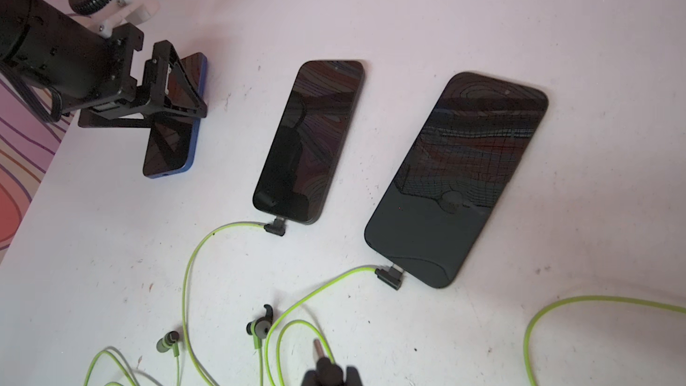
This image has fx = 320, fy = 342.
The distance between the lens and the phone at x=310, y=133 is 29.2 cm.
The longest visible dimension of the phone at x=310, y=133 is 15.0 cm.
